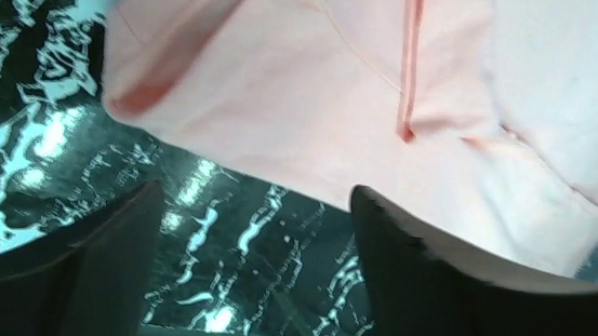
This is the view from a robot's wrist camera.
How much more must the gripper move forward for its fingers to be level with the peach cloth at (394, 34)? 12.0 cm.
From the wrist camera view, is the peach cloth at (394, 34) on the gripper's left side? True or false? False.
